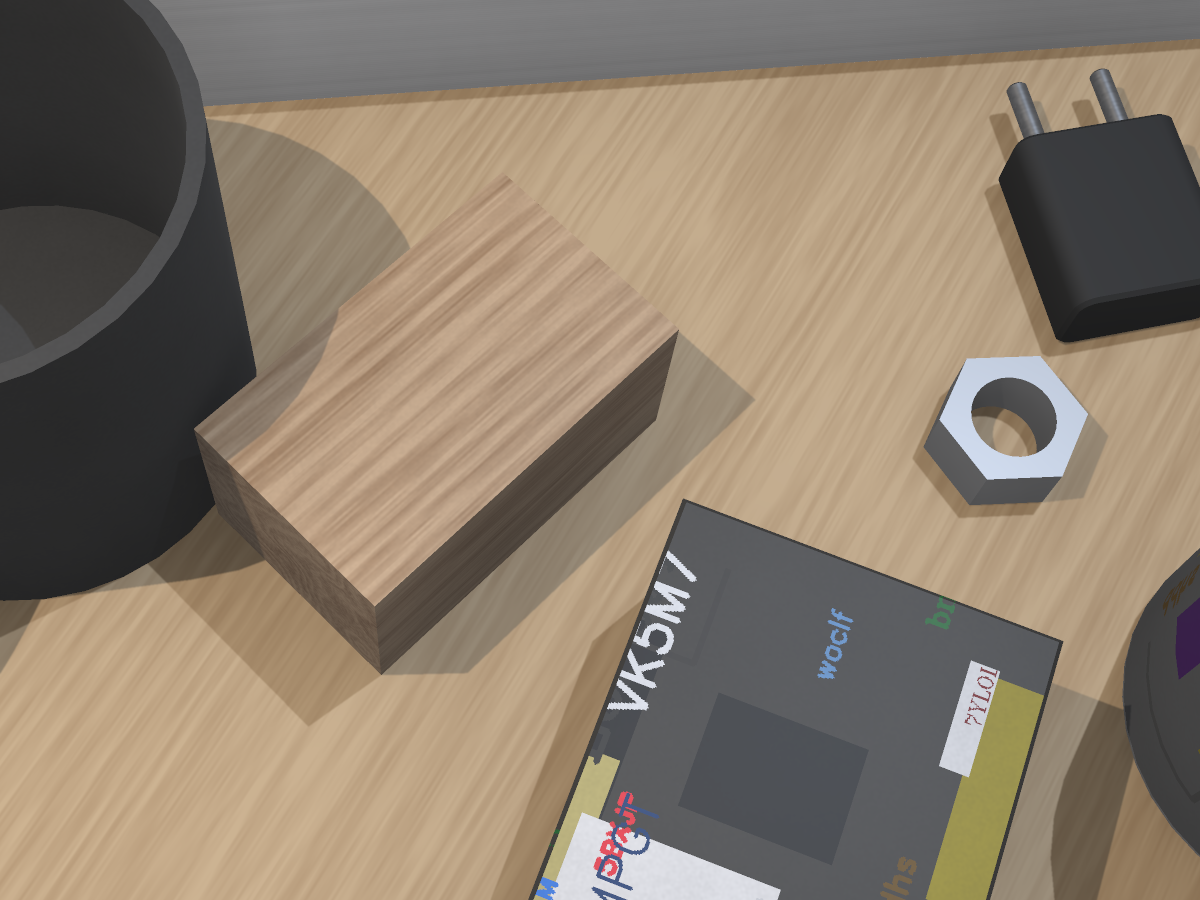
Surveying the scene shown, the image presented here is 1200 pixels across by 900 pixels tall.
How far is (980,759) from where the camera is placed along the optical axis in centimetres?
30.6

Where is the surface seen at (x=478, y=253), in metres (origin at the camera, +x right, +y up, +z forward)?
(-0.022, 0.035, 0.344)

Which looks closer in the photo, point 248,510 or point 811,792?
point 811,792

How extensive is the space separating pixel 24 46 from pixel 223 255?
0.181ft

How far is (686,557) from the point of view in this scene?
0.316 metres

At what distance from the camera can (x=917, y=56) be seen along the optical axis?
41.6 centimetres

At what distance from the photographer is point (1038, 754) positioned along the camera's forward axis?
356mm

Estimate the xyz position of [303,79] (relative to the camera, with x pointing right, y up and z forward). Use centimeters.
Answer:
(-6.1, 7.7, 39.4)

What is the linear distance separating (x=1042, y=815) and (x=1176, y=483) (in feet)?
0.247

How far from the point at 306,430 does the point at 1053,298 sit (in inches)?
6.14

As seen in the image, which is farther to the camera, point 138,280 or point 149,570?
point 149,570

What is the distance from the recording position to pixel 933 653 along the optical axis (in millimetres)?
312

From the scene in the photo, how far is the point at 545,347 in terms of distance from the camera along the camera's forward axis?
337 mm

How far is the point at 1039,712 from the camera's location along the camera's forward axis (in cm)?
31.0

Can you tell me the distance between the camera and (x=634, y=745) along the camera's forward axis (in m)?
0.302

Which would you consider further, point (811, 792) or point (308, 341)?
point (308, 341)

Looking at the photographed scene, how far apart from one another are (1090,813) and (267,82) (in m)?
0.218
